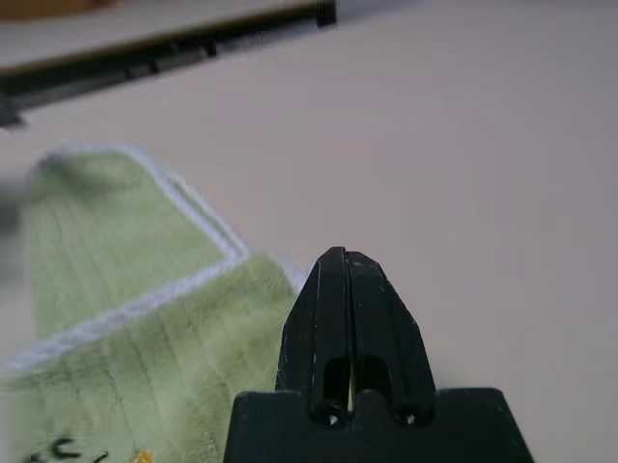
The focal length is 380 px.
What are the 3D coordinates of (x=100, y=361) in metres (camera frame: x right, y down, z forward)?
(-0.088, 0.055, 0.162)

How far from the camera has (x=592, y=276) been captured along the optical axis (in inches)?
7.13

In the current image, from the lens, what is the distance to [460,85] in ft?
1.297

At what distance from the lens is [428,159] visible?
0.940 feet

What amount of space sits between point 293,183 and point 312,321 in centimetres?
20.2

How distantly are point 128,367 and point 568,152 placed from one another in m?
0.307

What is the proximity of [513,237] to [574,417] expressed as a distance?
0.328 ft

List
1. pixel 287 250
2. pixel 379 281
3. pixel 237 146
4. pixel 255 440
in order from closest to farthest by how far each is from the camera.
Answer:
pixel 255 440
pixel 379 281
pixel 287 250
pixel 237 146

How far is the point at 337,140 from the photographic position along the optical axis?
0.331m

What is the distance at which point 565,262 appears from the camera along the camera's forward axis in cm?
19.0

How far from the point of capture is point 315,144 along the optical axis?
0.330m

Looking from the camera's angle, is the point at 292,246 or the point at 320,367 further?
the point at 292,246

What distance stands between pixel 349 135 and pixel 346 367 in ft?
0.922

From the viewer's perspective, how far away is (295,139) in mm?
342

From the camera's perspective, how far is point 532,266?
191 mm

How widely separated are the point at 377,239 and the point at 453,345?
7.7 centimetres

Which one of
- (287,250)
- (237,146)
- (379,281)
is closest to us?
(379,281)

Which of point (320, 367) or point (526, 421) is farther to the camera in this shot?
point (526, 421)

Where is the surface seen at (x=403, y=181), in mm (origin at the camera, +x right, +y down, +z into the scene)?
(69, -37, 267)

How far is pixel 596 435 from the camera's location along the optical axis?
0.423 feet

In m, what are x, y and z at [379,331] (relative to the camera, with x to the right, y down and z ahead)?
(0.016, 0.022, 0.085)

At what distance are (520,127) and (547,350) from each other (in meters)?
0.217

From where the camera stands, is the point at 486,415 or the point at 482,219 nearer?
the point at 486,415
